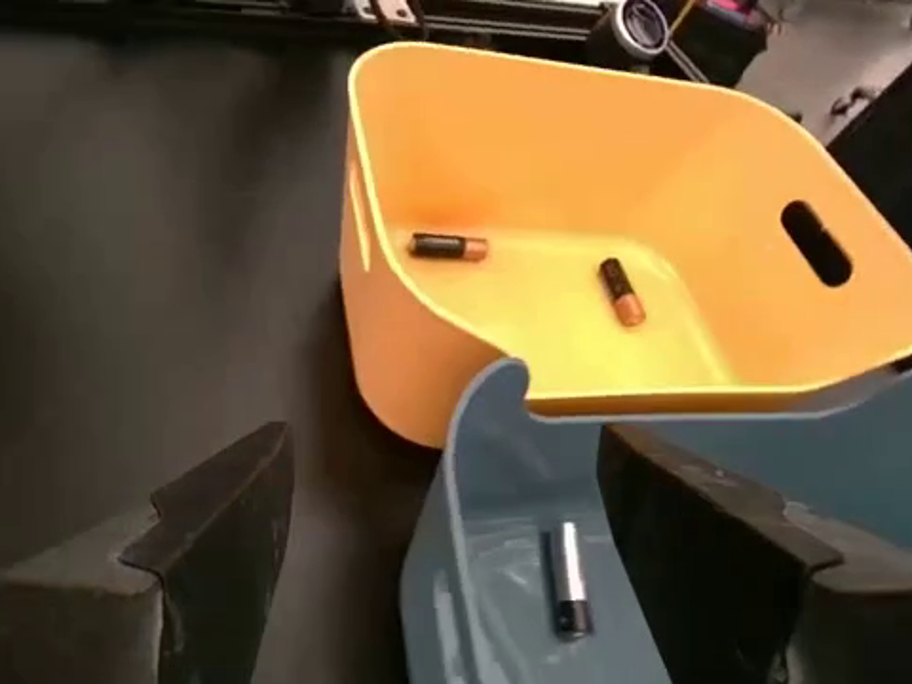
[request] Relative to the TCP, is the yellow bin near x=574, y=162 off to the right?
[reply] Yes.
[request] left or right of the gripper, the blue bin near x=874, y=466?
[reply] Right.
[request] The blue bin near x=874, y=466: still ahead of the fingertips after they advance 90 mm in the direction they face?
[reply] Yes.
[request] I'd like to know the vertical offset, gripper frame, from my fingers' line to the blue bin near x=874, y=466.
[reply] Down 103 mm.
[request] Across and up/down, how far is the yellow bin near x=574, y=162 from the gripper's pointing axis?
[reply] Right 109 mm, up 27 mm.
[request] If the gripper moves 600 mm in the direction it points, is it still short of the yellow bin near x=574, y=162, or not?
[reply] No.
